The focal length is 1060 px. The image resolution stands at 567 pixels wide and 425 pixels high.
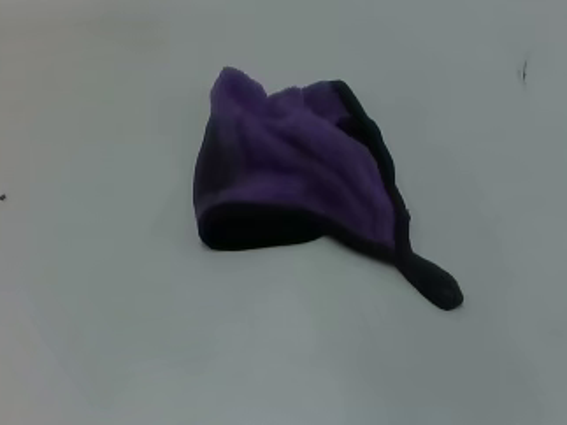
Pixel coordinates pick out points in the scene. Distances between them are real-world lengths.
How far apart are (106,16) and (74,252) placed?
176mm

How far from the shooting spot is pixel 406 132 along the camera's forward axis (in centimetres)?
61.3

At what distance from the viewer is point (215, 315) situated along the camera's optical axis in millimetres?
544

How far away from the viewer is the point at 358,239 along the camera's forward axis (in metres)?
0.561

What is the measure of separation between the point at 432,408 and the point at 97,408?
162 mm

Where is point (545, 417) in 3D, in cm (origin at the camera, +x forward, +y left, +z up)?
(50.4, -12.6, -9.8)

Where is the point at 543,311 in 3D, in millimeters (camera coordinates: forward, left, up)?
(539, -133, -51)

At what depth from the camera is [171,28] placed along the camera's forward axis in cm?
66.7

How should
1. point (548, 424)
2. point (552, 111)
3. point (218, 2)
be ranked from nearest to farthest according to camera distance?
point (548, 424), point (552, 111), point (218, 2)

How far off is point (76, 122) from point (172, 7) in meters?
0.105

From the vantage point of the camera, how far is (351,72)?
64.1cm

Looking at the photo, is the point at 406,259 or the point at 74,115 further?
the point at 74,115

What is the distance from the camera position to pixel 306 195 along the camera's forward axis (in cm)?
56.4

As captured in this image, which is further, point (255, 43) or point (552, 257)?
point (255, 43)

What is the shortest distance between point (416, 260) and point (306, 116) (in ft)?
0.320

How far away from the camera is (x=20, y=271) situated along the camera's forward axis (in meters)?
0.563

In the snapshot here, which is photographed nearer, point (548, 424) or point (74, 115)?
point (548, 424)

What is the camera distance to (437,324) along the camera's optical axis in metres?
0.537

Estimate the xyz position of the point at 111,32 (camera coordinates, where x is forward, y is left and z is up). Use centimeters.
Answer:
(66.6, 10.4, 10.9)

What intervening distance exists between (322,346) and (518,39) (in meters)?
0.246

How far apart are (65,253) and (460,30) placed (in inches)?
10.84

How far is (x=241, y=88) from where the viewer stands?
23.44 inches

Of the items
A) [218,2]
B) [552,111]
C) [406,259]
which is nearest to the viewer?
[406,259]
